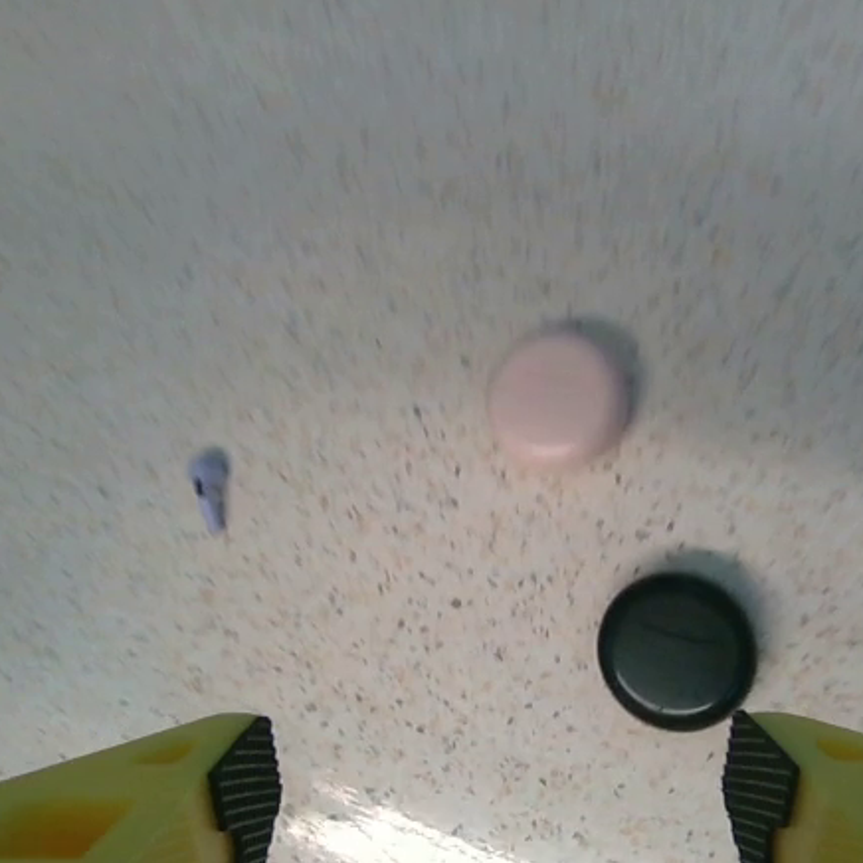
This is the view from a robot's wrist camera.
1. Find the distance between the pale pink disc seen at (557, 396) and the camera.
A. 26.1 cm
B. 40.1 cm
A.
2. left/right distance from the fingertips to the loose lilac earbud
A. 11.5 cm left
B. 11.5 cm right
A.
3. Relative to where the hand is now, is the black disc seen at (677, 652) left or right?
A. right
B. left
A.
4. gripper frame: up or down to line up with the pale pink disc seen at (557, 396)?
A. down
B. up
A.
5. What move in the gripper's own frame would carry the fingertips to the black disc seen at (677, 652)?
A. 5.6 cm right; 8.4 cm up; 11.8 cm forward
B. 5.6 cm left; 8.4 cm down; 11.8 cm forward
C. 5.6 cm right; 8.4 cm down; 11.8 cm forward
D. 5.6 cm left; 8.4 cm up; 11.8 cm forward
C.
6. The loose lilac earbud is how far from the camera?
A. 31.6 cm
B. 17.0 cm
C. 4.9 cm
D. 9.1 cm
A.
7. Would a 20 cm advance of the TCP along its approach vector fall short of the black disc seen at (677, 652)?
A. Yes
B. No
B.
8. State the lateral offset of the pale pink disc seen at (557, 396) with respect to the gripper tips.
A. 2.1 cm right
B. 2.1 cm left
A.
